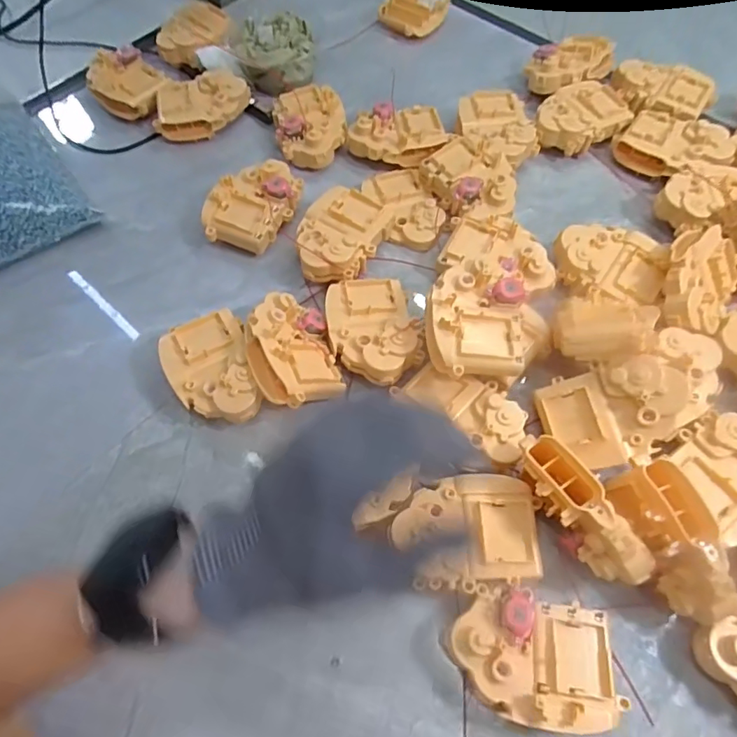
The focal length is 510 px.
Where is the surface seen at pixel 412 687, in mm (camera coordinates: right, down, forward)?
(28, 205, 323)

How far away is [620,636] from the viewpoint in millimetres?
334

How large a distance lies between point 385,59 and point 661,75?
30.9 centimetres

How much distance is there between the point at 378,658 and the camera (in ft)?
1.085

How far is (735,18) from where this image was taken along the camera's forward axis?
0.667m

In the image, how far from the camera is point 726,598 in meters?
0.296

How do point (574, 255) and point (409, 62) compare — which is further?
point (409, 62)

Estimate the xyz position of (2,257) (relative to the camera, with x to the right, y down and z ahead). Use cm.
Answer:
(-34.0, -10.3, 46.5)

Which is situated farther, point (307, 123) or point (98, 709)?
point (307, 123)

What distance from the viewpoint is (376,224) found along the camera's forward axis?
0.460 m

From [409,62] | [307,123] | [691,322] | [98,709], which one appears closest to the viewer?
[98,709]

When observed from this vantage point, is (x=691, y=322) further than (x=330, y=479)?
Yes

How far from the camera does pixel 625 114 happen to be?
527 millimetres

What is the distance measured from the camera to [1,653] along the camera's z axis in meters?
0.243

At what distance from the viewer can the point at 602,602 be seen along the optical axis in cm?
34.3

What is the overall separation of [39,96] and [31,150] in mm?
137

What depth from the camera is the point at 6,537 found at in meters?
0.366

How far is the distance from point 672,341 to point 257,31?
1.768ft

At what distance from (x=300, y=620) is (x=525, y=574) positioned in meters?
0.152

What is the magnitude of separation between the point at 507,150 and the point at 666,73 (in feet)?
0.723

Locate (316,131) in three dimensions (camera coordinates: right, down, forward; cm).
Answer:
(-5.2, -23.8, 51.0)

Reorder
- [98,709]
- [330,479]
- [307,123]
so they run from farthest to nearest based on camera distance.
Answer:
[307,123] > [98,709] > [330,479]

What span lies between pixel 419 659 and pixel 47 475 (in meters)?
0.306
